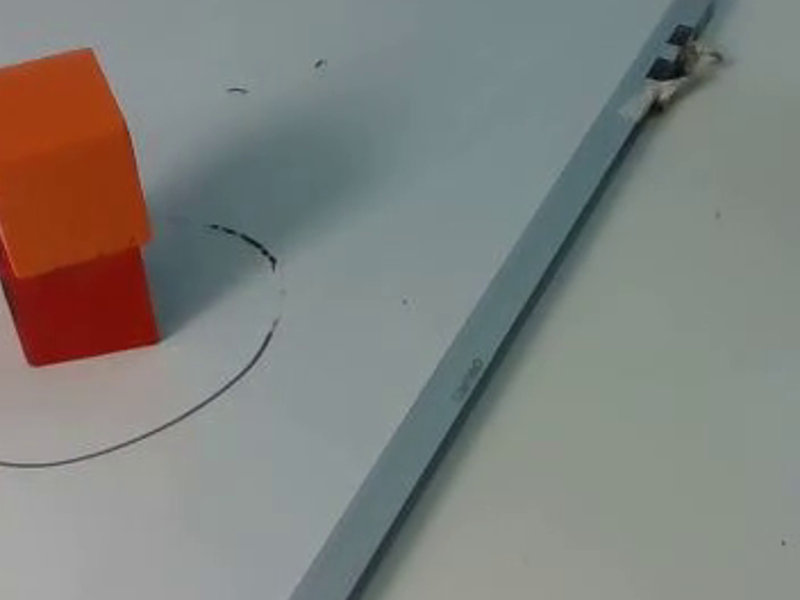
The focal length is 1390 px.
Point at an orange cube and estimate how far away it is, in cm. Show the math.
Location: (42, 119)
Edge pixels: (27, 62), (83, 261)
Apparent size = √((83 - 27)² + (261 - 62)²) = 207 px
Real size ≈ 6.9 cm
Depth = focal length · real size / apparent size = 1390 · 6.9 / 207 = 46.3 cm
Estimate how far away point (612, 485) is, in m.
0.493
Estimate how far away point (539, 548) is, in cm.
47.6
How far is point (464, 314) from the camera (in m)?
0.541
